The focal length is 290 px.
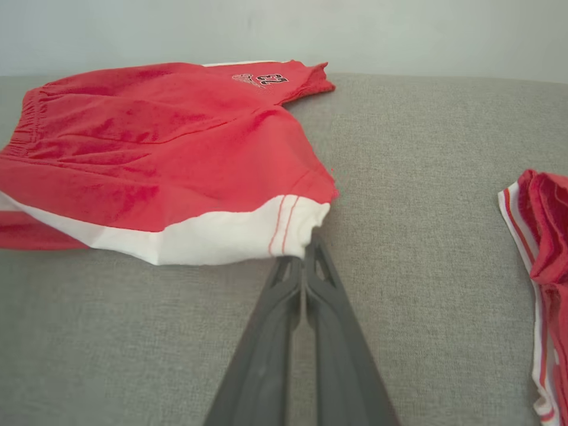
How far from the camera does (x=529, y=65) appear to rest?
42.5 cm

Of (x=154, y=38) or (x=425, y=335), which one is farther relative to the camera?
(x=154, y=38)

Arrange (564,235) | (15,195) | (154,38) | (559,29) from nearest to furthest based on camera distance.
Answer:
1. (564,235)
2. (15,195)
3. (559,29)
4. (154,38)

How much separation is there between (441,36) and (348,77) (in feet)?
0.70

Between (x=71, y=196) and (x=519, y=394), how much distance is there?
306 millimetres

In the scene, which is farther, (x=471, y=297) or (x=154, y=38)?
(x=154, y=38)

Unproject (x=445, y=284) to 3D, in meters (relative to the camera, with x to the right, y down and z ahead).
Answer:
(0.108, 0.047, 0.181)

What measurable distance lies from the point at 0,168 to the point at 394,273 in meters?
0.26

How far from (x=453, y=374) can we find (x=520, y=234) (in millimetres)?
114

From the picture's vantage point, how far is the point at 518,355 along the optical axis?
0.500ft

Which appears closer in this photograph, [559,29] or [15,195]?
[15,195]

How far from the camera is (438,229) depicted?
0.20 meters

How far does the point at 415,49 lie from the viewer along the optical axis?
1.469ft

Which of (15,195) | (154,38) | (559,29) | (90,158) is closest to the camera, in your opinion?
(15,195)

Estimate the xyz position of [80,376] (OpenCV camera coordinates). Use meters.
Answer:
(-0.127, 0.102, 0.181)

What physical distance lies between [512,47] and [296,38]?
13.00 inches

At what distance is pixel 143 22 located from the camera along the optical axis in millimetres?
496

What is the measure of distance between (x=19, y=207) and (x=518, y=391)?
0.33 meters

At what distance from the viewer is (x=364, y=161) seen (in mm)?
248

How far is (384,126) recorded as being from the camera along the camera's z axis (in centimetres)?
27.5

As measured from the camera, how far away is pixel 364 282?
188mm

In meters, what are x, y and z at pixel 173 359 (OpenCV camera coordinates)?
(-0.068, 0.091, 0.178)

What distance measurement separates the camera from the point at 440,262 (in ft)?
0.62
